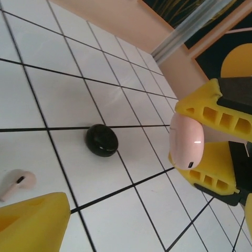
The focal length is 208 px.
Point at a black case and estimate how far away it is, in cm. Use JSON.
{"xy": [102, 140], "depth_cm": 27.9}
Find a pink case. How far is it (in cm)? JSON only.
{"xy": [186, 141], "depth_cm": 15.1}
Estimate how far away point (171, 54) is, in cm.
79.1
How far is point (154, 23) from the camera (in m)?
0.664
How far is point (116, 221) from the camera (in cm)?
24.9
